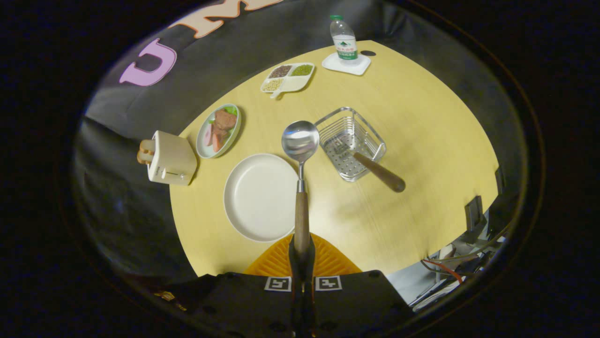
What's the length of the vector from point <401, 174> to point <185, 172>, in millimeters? Close to 591 mm.
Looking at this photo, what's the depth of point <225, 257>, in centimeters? I'd say 33.1 cm.
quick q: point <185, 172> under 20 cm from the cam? nope
